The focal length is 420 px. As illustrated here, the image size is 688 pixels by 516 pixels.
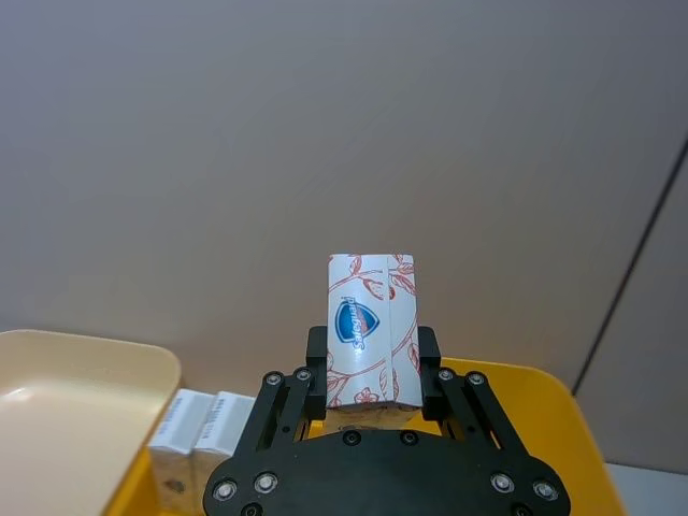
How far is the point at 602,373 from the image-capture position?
404 mm

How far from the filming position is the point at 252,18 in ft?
0.954

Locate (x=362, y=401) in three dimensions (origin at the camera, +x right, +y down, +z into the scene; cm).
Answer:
(0.6, 4.9, 14.5)

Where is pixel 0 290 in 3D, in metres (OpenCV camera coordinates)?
(-0.378, 0.036, 0.458)

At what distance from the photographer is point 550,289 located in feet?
1.202

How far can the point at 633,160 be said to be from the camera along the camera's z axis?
301 mm

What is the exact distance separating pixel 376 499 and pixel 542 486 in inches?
1.70

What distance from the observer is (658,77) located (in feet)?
0.894

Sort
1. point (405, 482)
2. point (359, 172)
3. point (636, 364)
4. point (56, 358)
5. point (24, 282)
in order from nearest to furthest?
point (405, 482) → point (359, 172) → point (636, 364) → point (24, 282) → point (56, 358)

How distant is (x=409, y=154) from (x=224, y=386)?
13.30 inches

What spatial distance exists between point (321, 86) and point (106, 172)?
20.7 centimetres

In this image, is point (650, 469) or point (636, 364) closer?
point (636, 364)

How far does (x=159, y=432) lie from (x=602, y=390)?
414 mm

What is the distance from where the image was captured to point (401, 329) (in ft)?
0.507

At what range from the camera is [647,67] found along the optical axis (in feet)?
0.886

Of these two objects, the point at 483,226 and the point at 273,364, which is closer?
the point at 483,226

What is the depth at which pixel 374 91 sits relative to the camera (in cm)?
30.3

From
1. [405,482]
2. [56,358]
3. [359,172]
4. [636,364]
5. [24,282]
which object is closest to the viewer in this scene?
[405,482]

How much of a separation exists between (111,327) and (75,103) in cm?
24.0

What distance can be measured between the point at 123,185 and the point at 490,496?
0.376 m

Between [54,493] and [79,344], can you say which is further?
[79,344]

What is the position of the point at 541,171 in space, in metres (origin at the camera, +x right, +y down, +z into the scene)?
(0.147, -0.065, 0.315)

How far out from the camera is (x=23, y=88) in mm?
339
